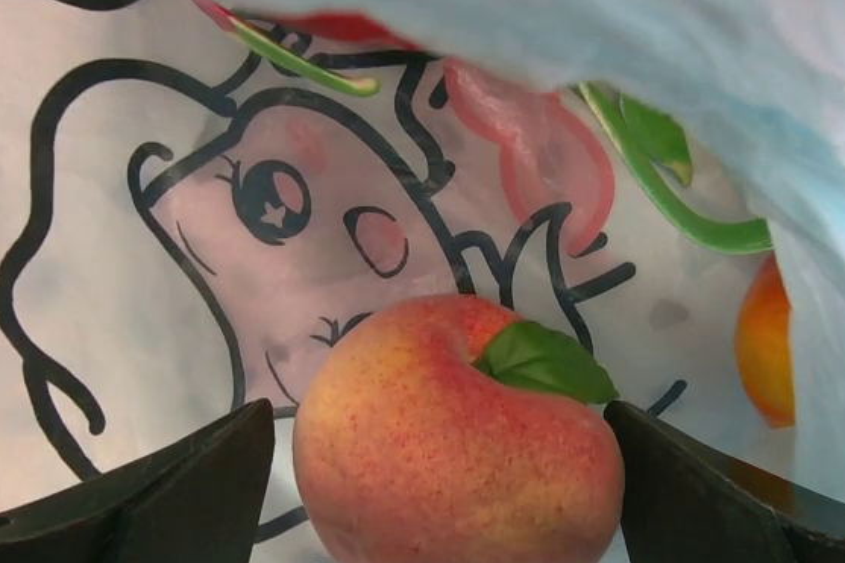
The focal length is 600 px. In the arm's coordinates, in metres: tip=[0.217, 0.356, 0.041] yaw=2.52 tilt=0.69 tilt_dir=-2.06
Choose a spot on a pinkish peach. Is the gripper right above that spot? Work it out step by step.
Pinkish peach: at (452, 457)
Going straight down, the gripper lands at: (437, 416)
Gap right in the picture ≈ 0.007 m
Gap up in the picture ≈ 0.004 m
Picture right, in the arm's axes = (cos(yaw), sin(yaw)) = (cos(2.52), sin(2.52)) = (-0.813, 0.582)
Picture up, in the arm's axes = (-sin(yaw), cos(yaw)) = (-0.582, -0.813)
Move = gap right · picture right + gap up · picture up = 0.007 · (-0.813, 0.582) + 0.004 · (-0.582, -0.813) = (-0.008, 0.001) m
Target = tip + move = (0.217, 0.356) + (-0.008, 0.001) = (0.209, 0.357) m
Length of the move = √((-0.008)² + 0.001²) = 0.008 m
Lined up (within 0.02 m)? 0.008 < 0.02, so yes
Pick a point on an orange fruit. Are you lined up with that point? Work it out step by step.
Orange fruit: at (765, 351)
Going straight down, the gripper lands at: (437, 416)
Gap right in the picture ≈ 0.084 m
Gap up in the picture ≈ 0.015 m
Picture right, in the arm's axes = (cos(yaw), sin(yaw)) = (cos(2.52), sin(2.52)) = (-0.813, 0.582)
Picture up, in the arm's axes = (-sin(yaw), cos(yaw)) = (-0.582, -0.813)
Move = gap right · picture right + gap up · picture up = 0.084 · (-0.813, 0.582) + 0.015 · (-0.582, -0.813) = (-0.077, 0.037) m
Target = tip + move = (0.217, 0.356) + (-0.077, 0.037) = (0.140, 0.393) m
Length of the move = √((-0.077)² + 0.037²) = 0.085 m
Lined up (within 0.02 m)? 0.085 ≥ 0.02, so no
